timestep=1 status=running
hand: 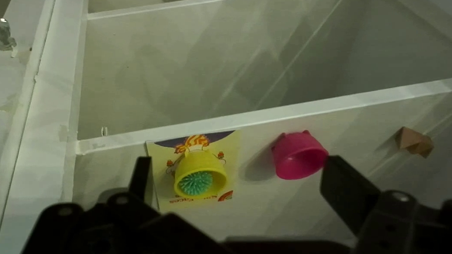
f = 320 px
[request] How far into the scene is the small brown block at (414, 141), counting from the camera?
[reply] About 0.385 m
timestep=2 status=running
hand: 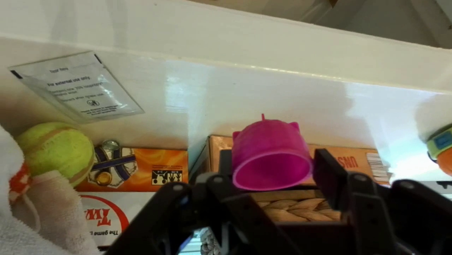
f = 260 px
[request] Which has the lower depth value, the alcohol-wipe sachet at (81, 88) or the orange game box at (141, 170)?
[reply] The alcohol-wipe sachet
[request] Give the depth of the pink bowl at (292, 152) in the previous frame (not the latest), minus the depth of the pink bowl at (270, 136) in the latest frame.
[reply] 0.179 m
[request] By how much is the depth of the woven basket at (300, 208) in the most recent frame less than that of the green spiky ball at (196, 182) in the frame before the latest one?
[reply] 0.061 m
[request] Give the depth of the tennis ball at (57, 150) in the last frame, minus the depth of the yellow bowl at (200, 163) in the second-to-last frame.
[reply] -0.113 m
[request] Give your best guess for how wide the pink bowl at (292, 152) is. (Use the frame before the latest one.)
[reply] About 0.056 m
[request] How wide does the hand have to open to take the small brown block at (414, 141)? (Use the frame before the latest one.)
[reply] About 0.027 m
